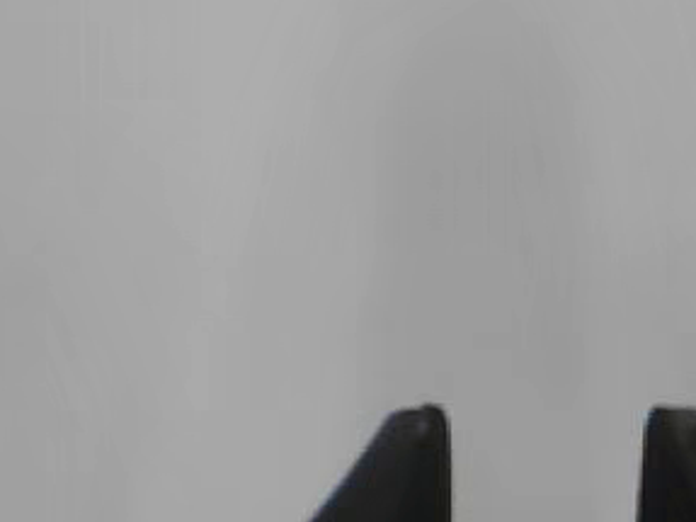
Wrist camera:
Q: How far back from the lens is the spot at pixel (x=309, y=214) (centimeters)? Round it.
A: 38
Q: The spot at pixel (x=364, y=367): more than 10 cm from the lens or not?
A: Yes.
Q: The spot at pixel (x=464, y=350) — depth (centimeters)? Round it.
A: 34
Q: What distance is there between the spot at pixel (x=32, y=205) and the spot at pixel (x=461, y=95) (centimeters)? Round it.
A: 14
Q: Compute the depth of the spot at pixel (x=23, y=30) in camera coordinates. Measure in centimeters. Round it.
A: 46
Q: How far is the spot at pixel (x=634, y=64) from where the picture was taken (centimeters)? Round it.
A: 39
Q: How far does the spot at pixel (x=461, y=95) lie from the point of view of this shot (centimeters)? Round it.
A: 40
